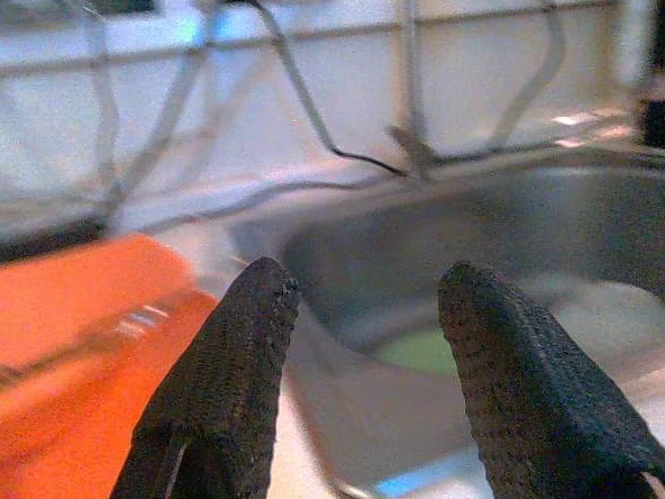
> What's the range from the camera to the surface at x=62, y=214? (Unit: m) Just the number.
0.511
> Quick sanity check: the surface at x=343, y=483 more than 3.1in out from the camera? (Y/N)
Y
